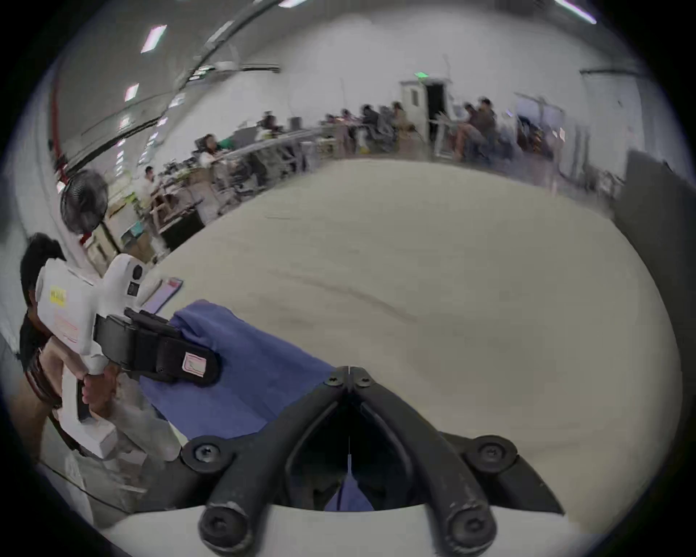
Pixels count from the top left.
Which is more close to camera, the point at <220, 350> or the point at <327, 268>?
the point at <220, 350>
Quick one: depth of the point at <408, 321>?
11.6 inches
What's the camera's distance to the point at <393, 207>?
23.6 inches
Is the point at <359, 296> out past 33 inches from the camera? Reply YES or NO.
NO
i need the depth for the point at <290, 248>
19.2 inches
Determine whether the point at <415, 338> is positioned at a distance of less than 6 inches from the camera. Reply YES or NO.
NO
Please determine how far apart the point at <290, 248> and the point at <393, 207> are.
13.2 inches
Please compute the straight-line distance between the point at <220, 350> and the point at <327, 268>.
9.8 inches
